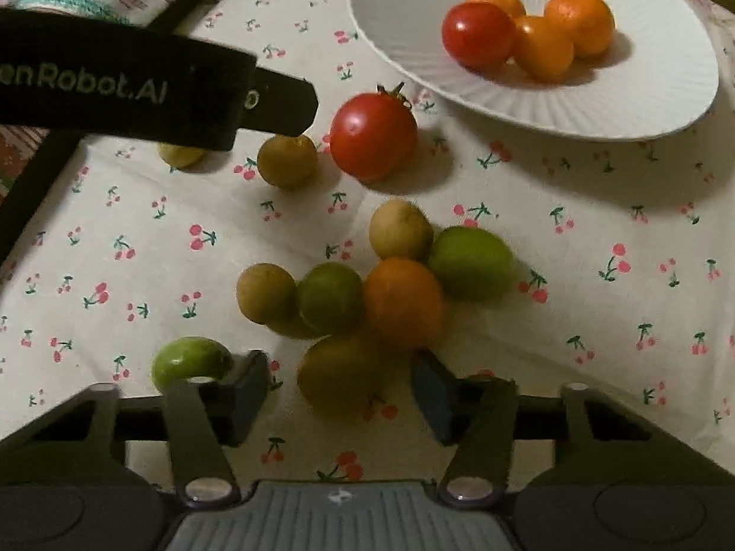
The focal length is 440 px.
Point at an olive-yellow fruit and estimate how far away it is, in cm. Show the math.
Pixel: (339, 376)
Edges: (315, 412), (369, 335)
Apparent span = sqrt((369 - 315)**2 + (412 - 335)**2) = 94 px
Actual span ~ 3.5 cm
Distance from the camera = focal length * actual span / apparent span = 440 * 3.5 / 94 = 16.4 cm
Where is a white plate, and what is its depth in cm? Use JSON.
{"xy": [657, 49], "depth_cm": 18.2}
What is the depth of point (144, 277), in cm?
20.7
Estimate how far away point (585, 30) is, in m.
0.182
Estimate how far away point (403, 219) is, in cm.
17.1
